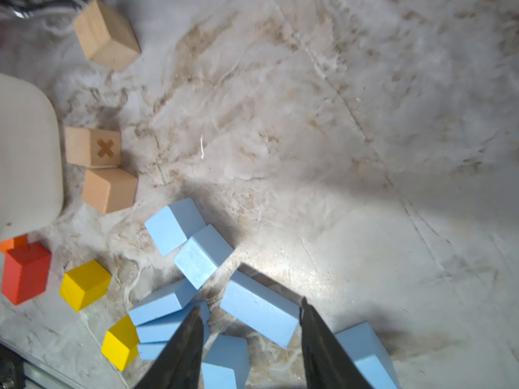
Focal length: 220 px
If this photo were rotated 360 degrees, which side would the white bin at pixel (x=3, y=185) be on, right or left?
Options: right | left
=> left
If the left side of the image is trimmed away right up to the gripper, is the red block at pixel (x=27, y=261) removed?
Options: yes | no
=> yes
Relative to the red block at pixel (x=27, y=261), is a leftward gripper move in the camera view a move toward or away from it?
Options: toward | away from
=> toward
